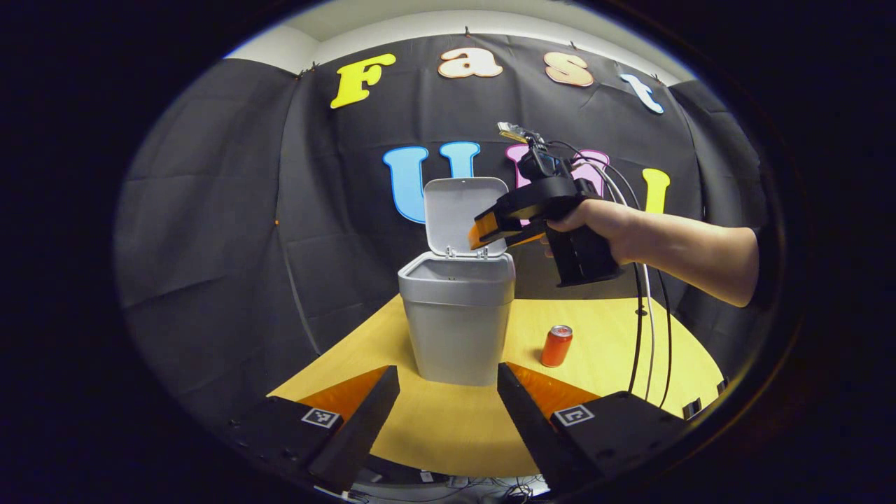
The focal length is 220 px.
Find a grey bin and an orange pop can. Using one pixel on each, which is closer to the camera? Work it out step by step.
Grey bin: pixel (458, 329), depth ≈ 38.2 cm
Orange pop can: pixel (557, 346), depth ≈ 44.9 cm
Comparison: 38.2 < 44.9
Answer: grey bin
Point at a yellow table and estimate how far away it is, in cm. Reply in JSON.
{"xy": [602, 336], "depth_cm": 53.8}
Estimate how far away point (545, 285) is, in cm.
79.0
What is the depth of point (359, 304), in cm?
103.0
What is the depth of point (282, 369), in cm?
65.5
